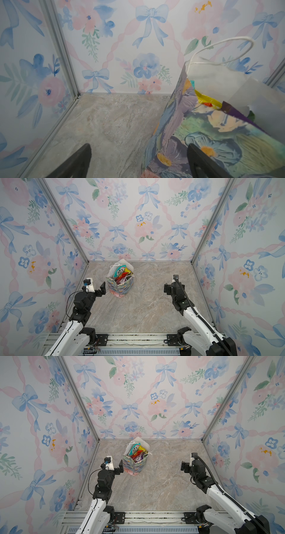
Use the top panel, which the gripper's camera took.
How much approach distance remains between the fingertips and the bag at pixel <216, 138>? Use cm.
That'd be 1.9 cm.
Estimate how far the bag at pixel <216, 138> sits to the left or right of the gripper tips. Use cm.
9.1 cm right, approximately.
